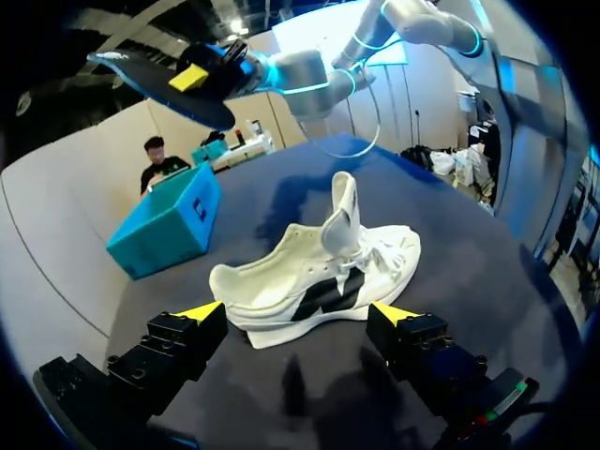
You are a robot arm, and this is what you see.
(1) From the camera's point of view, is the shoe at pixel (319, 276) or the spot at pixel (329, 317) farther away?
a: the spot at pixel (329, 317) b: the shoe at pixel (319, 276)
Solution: a
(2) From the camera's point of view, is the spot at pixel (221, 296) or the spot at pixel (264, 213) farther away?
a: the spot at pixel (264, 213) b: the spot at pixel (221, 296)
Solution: a
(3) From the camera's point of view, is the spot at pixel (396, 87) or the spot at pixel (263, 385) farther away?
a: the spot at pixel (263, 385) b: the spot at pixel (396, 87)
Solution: b
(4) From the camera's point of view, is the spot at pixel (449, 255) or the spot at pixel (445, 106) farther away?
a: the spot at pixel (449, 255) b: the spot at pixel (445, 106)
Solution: b
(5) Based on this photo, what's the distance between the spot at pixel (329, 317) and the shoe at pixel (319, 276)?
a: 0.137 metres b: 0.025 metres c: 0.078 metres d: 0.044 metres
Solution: c
